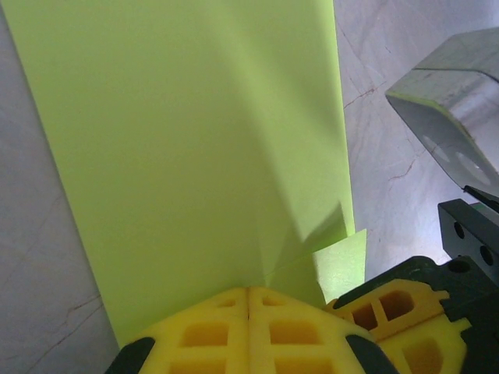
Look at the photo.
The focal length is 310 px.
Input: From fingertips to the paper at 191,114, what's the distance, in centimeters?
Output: 6cm away.
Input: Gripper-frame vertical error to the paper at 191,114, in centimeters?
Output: Shift 5cm up.
